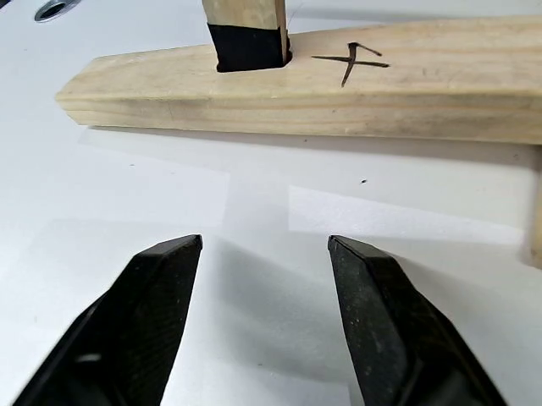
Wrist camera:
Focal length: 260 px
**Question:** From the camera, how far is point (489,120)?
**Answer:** 0.084 m

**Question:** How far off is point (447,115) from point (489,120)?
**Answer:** 0.012 m

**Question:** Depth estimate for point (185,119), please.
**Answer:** 0.132 m

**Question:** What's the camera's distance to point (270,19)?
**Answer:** 0.096 m

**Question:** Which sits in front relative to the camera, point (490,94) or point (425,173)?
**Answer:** Point (490,94)

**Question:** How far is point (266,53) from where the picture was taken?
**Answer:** 0.106 m

